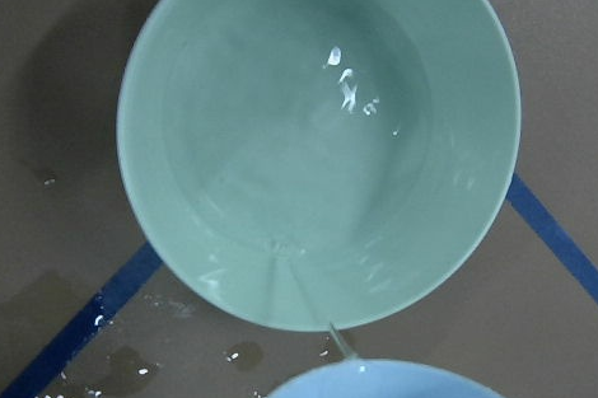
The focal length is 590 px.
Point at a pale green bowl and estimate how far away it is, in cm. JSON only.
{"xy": [319, 108], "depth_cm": 20.6}
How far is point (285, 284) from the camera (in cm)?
20.4
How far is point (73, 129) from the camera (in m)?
0.19
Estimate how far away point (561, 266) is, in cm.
25.9
